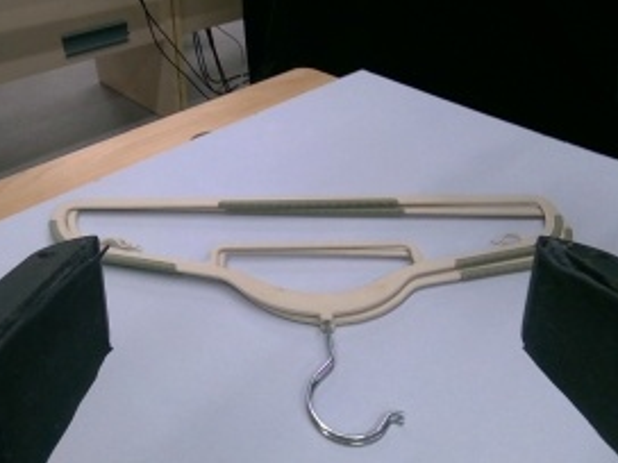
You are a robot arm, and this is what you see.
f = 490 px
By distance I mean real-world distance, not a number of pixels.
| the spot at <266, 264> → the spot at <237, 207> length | 6.7 cm |
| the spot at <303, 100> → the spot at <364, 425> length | 41.0 cm |
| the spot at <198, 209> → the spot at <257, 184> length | 6.5 cm |
